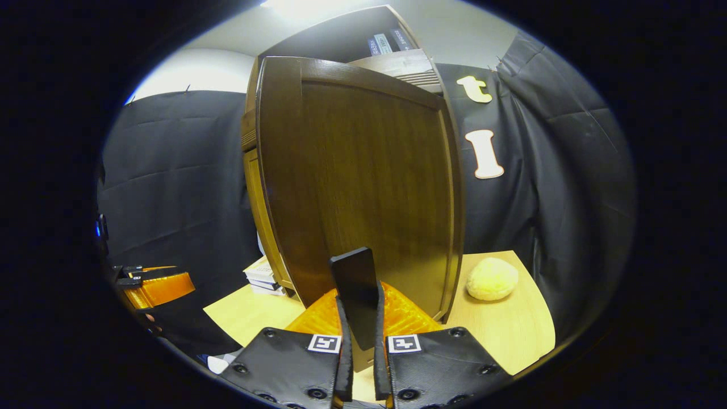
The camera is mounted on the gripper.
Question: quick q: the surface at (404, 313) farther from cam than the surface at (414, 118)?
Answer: No

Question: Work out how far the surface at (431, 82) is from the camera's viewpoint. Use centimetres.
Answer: 22.6 centimetres

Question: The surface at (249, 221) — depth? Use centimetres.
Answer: 111.0 centimetres

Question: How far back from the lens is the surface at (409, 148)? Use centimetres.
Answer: 20.5 centimetres

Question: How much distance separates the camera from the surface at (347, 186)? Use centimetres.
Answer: 15.7 centimetres

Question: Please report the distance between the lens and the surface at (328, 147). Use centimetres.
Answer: 14.0 centimetres

